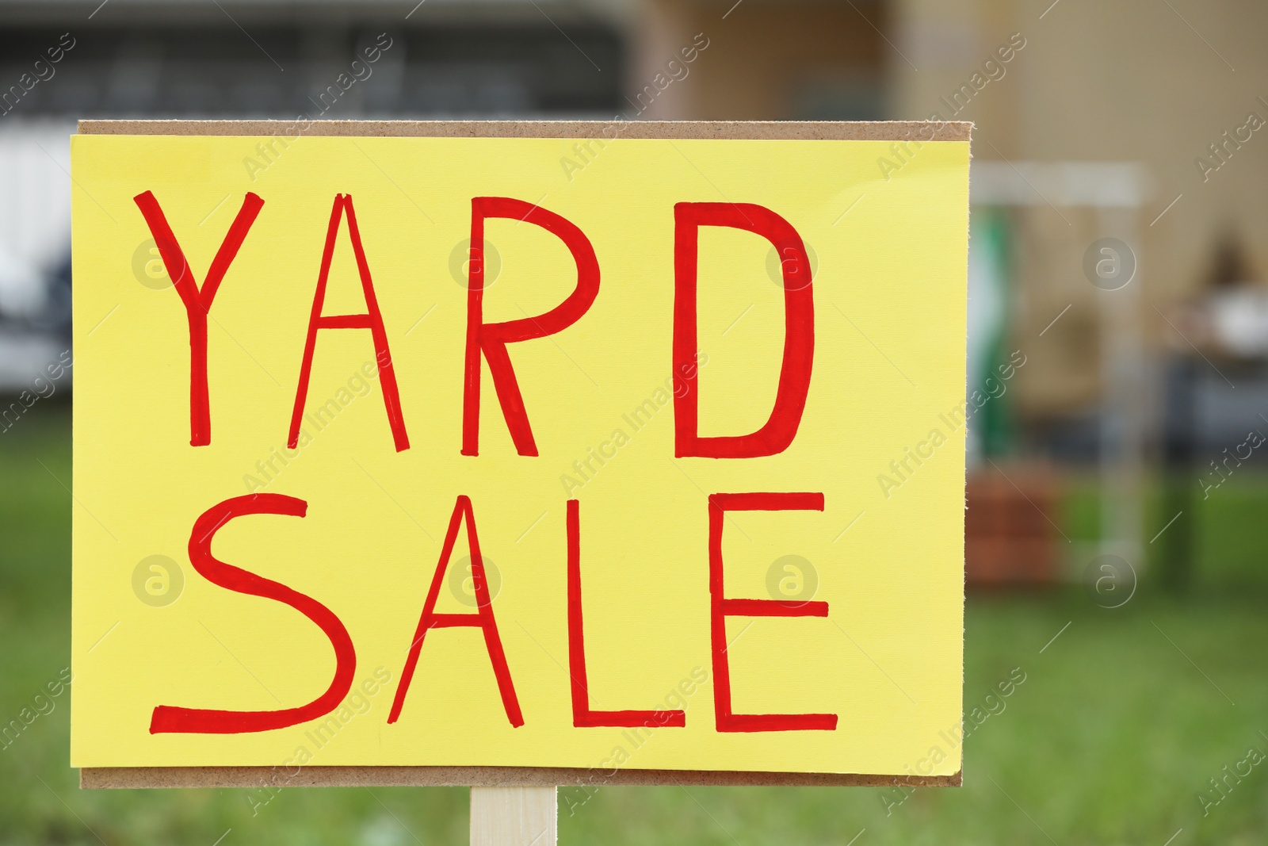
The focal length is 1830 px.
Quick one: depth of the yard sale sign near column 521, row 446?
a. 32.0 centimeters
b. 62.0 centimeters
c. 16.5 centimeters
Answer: b
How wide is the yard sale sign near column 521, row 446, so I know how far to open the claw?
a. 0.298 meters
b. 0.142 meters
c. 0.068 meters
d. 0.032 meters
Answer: a
